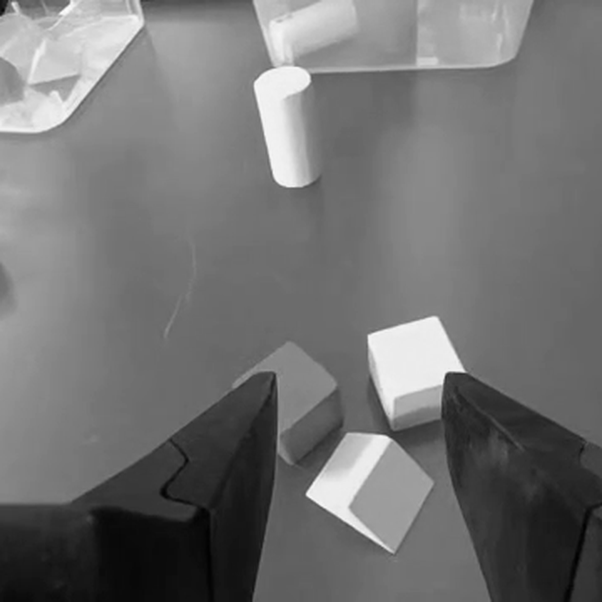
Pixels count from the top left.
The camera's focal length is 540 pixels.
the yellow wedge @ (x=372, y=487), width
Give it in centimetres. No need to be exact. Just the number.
4

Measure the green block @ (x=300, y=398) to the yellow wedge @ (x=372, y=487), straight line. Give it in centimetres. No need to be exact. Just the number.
4

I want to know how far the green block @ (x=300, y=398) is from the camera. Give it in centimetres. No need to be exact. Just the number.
20

